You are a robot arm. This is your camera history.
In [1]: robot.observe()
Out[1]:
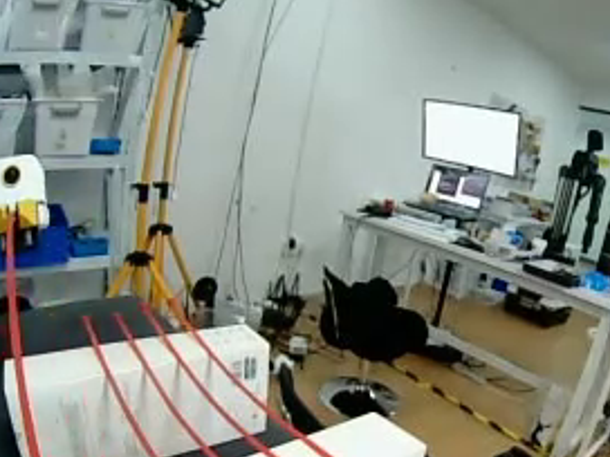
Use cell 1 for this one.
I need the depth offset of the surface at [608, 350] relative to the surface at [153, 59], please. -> -0.40m
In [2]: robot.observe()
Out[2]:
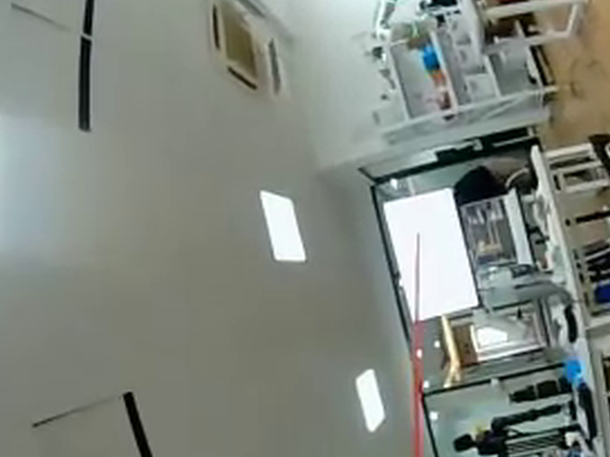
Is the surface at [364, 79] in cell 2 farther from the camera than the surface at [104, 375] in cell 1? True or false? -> True
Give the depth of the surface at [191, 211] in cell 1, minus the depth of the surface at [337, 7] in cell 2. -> -2.30m
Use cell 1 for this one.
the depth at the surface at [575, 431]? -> 1.55m
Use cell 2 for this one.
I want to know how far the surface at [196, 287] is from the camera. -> 2.69m
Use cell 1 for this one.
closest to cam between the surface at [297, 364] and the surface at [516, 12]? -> The surface at [297, 364]
